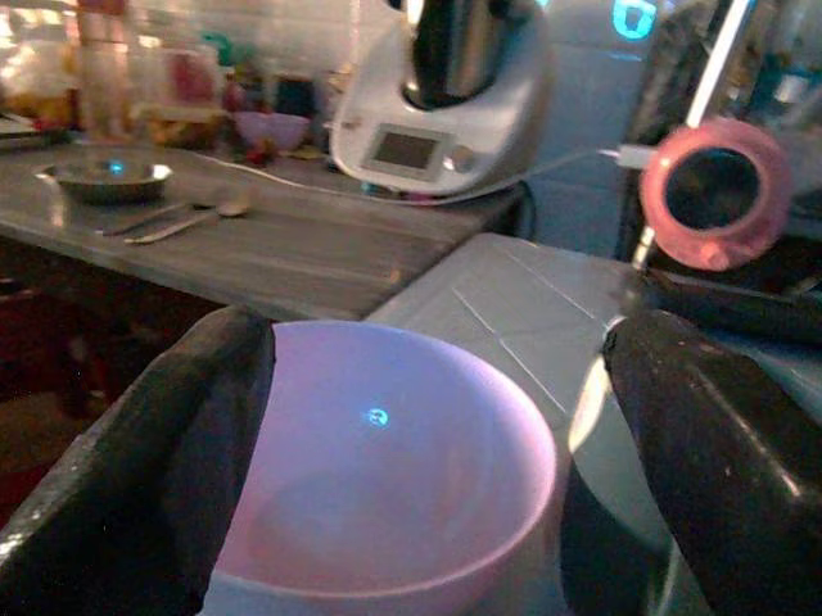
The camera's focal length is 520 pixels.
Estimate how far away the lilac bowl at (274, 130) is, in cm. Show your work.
Real span ≈ 13.6 cm
Edge pixels: (236, 126), (305, 135)
Span in the image = √((305 - 236)² + (135 - 126)²) = 70 px
Distance from the camera = focal length × real span / span in the image = 520 × 13.6 / 70 = 101.0 cm
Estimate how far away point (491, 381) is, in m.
0.205
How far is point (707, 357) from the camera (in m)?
0.076
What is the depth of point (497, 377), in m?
0.203
